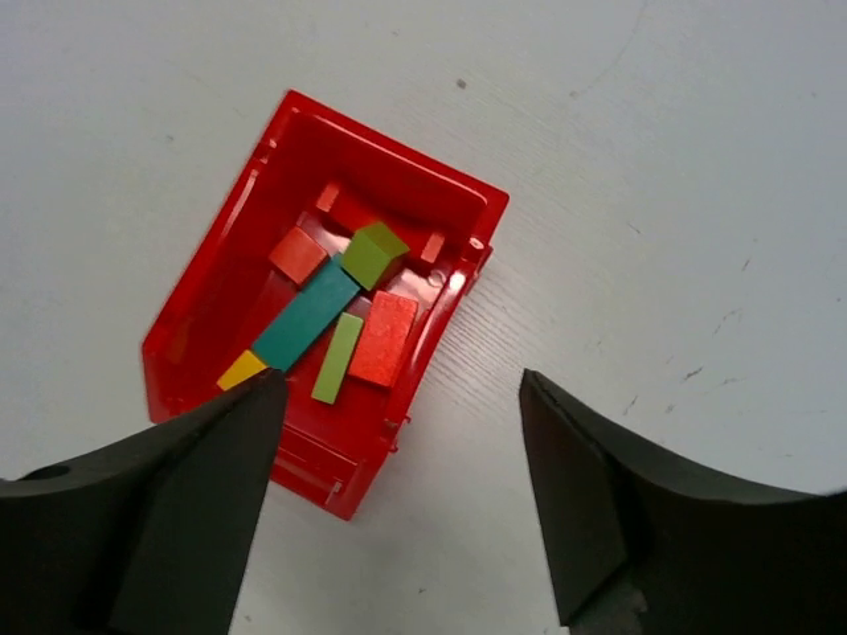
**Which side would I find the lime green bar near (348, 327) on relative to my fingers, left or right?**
The lime green bar near (348, 327)? left.

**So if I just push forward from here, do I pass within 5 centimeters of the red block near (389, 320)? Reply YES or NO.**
NO.

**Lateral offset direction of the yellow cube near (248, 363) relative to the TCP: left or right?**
It's left for the yellow cube near (248, 363).

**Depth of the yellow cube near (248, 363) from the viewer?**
Roughly 28.1 centimeters from the viewpoint.

